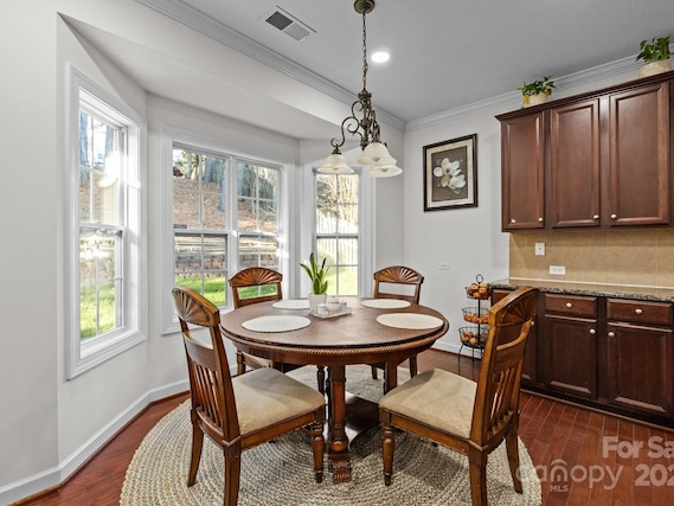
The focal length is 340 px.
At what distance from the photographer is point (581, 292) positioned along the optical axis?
2540mm

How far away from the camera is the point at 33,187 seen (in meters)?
1.73

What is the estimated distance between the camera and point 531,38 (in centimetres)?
255

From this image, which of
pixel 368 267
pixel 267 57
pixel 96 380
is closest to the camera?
pixel 96 380

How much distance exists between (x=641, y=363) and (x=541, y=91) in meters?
2.36

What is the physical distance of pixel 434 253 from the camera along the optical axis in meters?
4.13

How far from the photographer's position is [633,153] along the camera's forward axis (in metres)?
2.52

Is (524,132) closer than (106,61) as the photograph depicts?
No

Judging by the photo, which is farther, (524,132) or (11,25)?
(524,132)

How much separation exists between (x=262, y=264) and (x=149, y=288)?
115cm

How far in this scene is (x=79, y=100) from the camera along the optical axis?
211 centimetres

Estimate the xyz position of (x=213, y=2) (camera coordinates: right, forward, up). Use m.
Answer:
(-0.80, 2.23, 1.63)

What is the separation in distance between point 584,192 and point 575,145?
0.41 meters

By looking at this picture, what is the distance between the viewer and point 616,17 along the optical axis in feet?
7.50

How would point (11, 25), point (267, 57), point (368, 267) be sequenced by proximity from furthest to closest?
point (368, 267) > point (267, 57) > point (11, 25)

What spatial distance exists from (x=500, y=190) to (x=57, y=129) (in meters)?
3.63

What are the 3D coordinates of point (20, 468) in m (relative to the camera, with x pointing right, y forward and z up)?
(-1.54, 1.69, -1.05)

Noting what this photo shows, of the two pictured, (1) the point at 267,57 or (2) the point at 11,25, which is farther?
(1) the point at 267,57

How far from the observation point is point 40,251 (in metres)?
1.75

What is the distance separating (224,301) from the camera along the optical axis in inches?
132

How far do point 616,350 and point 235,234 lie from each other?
3.33 meters

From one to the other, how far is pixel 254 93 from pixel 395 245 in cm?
241

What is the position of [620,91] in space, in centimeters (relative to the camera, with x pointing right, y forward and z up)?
(219, 256, 124)
